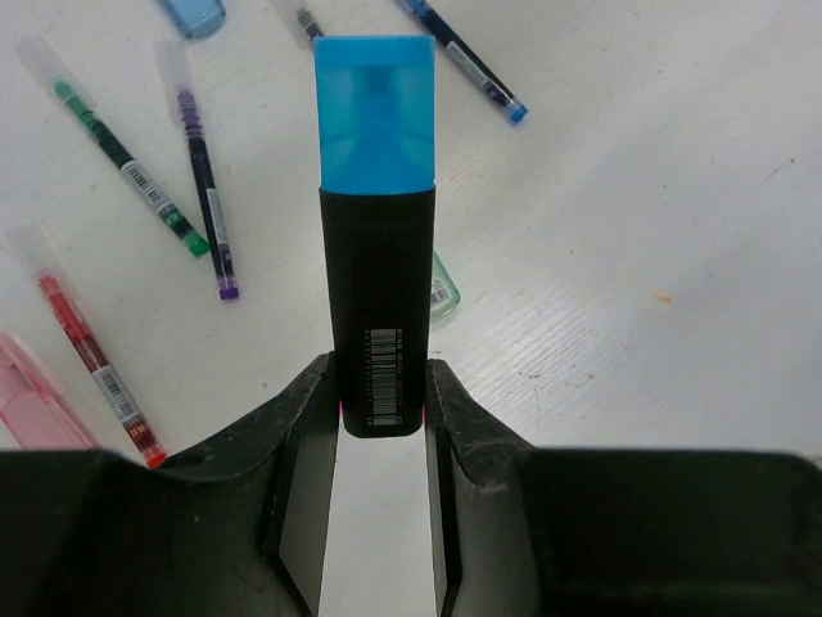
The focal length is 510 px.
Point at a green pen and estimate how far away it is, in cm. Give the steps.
Location: (35, 52)
Edge pixels: (24, 40), (198, 256)
Size in pixels = √((198 - 24)² + (256 - 40)²) = 277 px
Real size ≈ 14.6 cm
Distance from the camera = focal length · real size / size in pixels = 510 · 14.6 / 277 = 26.9 cm
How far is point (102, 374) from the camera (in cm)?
25.2
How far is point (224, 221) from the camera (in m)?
0.267
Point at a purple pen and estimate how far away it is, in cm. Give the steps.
Location: (172, 58)
Edge pixels: (168, 42), (235, 298)
Size in pixels = √((235 - 168)² + (298 - 42)²) = 265 px
Real size ≈ 14.4 cm
Distance from the camera = focal length · real size / size in pixels = 510 · 14.4 / 265 = 27.7 cm
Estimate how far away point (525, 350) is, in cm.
28.4
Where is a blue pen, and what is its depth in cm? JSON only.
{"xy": [475, 70], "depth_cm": 27.9}
